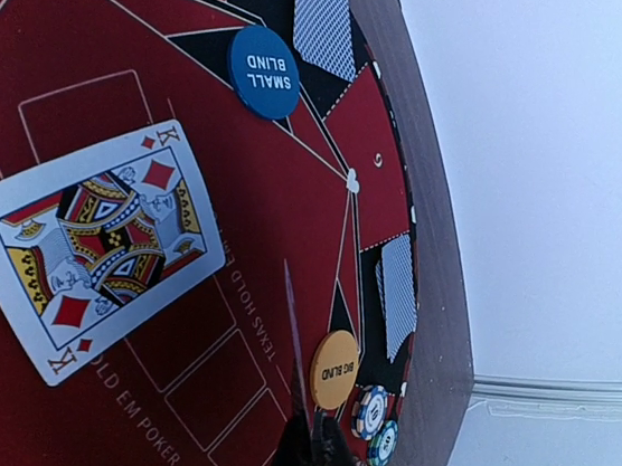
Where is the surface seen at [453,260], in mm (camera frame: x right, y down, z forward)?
(176, 35, 445)

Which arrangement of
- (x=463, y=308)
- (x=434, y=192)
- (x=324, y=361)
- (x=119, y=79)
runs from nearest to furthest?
(x=119, y=79), (x=324, y=361), (x=434, y=192), (x=463, y=308)

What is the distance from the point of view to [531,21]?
1.005 ft

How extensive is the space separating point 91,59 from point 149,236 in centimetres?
6.5

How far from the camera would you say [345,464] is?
0.220 ft

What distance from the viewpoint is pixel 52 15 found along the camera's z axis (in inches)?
3.50

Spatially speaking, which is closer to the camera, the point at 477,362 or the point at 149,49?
the point at 149,49

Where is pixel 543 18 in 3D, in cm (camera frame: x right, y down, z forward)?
(24.1, -22.1, 29.8)

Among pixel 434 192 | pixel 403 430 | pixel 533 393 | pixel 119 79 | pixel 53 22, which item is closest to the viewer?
pixel 53 22

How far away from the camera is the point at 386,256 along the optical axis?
0.877 ft

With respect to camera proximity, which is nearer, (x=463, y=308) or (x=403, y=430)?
(x=403, y=430)

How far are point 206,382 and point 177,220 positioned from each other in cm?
6.6

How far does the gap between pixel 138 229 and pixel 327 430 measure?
0.284 ft

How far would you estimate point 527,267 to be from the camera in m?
0.458

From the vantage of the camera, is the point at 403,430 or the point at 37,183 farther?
the point at 403,430

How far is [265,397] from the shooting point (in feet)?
0.555

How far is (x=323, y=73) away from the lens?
0.706ft

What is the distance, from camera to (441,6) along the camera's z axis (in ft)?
1.132

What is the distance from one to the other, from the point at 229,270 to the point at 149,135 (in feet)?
0.210

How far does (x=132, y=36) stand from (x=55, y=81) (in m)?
0.036

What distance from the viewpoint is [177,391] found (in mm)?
130

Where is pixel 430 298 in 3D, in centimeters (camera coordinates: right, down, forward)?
(12.0, 6.7, 36.7)

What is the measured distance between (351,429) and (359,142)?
195 millimetres
